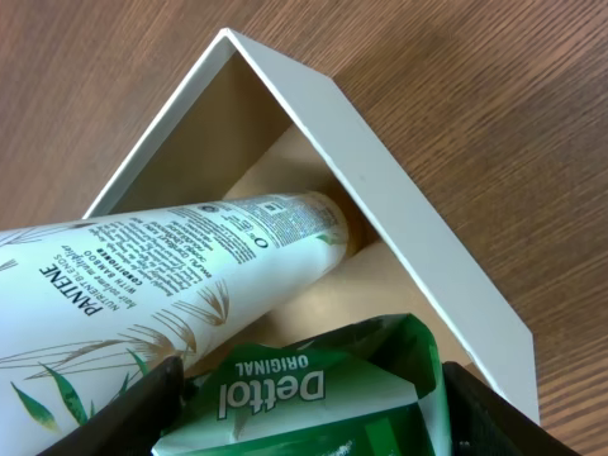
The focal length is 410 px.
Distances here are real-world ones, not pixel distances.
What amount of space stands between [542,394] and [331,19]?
245 mm

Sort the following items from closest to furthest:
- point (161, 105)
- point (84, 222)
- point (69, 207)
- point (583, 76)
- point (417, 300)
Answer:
point (84, 222) → point (583, 76) → point (417, 300) → point (161, 105) → point (69, 207)

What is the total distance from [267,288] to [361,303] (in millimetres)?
110

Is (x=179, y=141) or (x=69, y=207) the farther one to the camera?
(x=69, y=207)

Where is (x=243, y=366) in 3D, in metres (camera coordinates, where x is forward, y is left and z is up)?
(0.082, 0.012, -0.027)

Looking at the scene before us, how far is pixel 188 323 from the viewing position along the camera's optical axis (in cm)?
12.2

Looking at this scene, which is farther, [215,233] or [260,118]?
[260,118]

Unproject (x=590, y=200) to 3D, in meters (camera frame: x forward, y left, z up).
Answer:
(0.193, -0.140, 0.013)

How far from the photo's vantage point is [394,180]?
0.199m

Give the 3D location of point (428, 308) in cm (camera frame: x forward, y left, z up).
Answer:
(23.7, -7.3, -4.7)

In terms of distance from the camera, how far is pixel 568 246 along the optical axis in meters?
0.201

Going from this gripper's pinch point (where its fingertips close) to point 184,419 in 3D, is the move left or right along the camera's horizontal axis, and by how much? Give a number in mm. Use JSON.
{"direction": "left", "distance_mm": 26}

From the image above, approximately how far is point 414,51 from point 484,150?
0.067 meters

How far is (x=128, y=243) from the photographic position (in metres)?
0.128

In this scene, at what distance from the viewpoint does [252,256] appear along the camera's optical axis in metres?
0.157

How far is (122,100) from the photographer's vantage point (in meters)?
0.336

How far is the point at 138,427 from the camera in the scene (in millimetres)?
67

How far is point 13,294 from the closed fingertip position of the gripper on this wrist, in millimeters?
76

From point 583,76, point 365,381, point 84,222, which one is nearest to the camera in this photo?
point 365,381

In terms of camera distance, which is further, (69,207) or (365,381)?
(69,207)

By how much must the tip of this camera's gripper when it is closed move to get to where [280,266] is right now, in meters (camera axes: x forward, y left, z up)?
(0.075, 0.013, 0.019)

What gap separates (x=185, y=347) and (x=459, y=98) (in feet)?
0.605

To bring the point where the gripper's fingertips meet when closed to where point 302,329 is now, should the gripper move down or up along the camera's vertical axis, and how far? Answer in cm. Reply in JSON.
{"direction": "down", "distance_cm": 3.5}

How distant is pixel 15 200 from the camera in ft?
1.399

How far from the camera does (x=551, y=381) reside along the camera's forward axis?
0.213m

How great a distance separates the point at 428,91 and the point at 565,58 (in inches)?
2.60

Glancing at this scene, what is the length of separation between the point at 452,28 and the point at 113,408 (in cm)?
22.7
